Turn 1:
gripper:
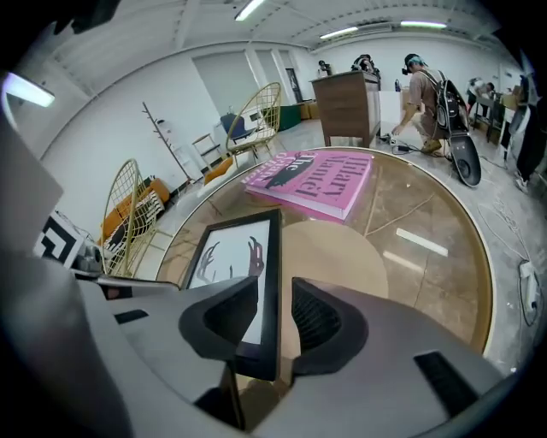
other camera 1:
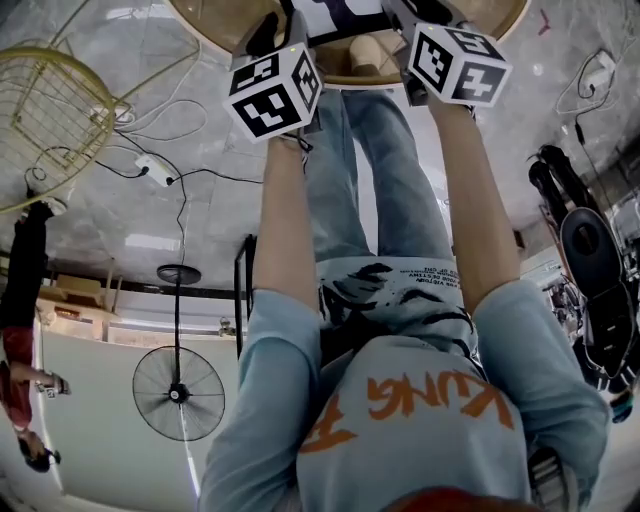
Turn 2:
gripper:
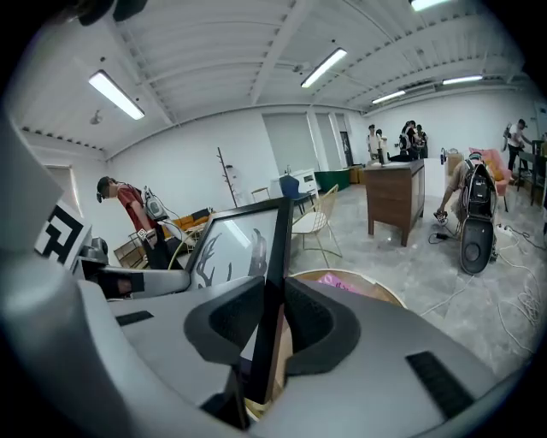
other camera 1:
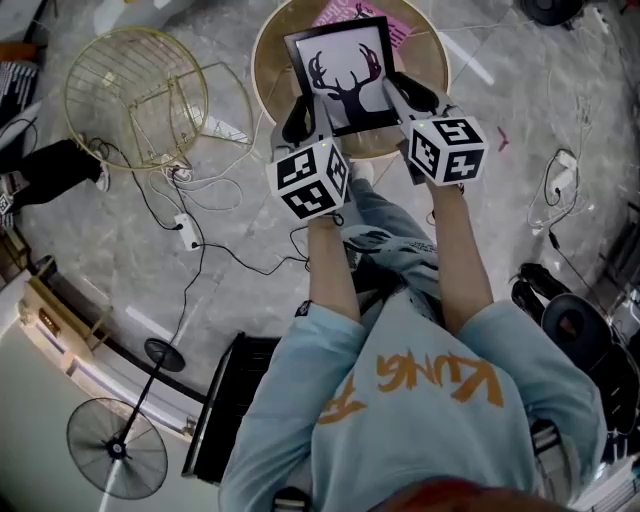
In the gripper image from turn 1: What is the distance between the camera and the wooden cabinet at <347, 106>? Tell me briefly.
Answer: Close to 807 mm.
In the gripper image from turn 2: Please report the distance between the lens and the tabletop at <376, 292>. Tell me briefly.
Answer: The depth is 357 mm.
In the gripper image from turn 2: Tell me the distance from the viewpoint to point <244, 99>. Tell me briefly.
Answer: 2434 mm, roughly.
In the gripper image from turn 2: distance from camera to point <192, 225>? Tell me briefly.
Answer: Depth: 2505 mm.
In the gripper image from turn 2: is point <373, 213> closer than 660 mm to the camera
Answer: No
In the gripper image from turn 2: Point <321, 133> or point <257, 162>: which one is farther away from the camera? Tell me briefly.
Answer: It's point <321, 133>.
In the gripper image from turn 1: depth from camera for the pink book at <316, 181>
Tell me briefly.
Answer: Approximately 192 mm.
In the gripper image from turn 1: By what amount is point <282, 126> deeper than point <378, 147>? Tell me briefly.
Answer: My estimate is 1894 mm.
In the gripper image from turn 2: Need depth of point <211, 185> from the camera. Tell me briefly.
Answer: Approximately 2760 mm.
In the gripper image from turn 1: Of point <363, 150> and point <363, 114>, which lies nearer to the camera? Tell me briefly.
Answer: point <363, 150>
